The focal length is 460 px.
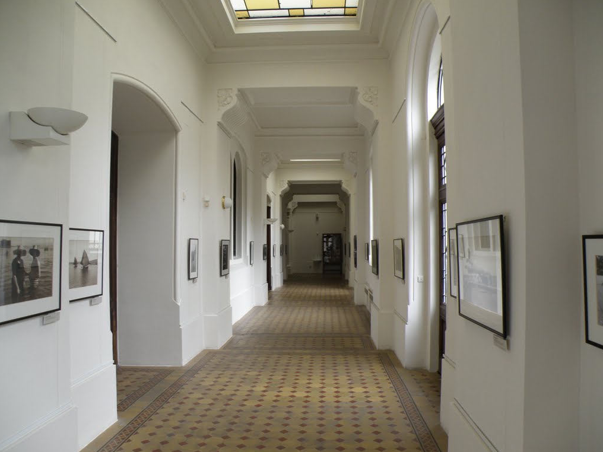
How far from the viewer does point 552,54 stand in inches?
102

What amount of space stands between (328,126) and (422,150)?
718 centimetres

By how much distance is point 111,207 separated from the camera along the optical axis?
295 inches

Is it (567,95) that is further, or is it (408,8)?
(408,8)

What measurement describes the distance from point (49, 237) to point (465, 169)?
3.40 m

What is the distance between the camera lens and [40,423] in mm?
3557

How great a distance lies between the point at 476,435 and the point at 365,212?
37.0 feet

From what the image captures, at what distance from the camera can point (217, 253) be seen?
888 centimetres

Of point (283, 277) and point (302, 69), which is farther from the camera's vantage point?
point (283, 277)

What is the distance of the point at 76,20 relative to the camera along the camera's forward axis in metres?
4.57

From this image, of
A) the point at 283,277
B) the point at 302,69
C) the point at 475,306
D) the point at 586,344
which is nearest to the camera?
the point at 586,344

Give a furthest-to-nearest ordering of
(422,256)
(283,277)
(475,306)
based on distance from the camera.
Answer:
(283,277)
(422,256)
(475,306)

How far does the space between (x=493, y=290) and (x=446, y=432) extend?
8.49 feet

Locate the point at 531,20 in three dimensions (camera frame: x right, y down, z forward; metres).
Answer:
(1.32, -1.18, 2.62)

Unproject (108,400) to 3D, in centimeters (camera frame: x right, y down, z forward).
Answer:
(-214, 193, 505)

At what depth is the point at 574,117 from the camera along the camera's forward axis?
258 centimetres

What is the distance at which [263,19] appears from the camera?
26.9ft

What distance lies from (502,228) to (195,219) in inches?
255

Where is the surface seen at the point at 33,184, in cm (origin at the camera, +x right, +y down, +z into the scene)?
(-208, -32, 354)

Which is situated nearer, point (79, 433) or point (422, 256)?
point (79, 433)

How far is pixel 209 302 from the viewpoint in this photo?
8752 mm

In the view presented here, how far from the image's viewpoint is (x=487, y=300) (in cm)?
308

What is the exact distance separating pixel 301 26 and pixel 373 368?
6.15 m
